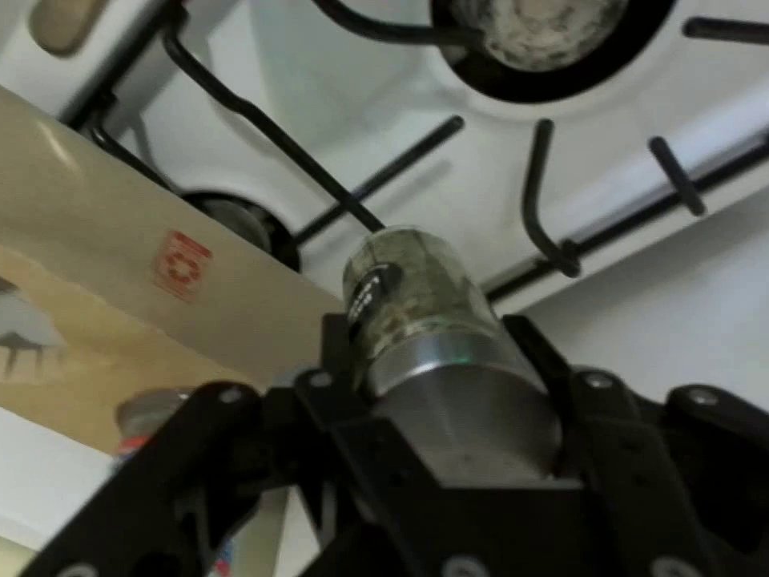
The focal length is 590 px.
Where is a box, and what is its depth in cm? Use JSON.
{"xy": [94, 256], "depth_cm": 22.7}
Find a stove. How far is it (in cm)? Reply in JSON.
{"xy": [487, 177], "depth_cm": 30.8}
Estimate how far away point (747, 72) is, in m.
0.258
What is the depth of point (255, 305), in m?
0.267
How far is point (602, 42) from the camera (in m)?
0.256
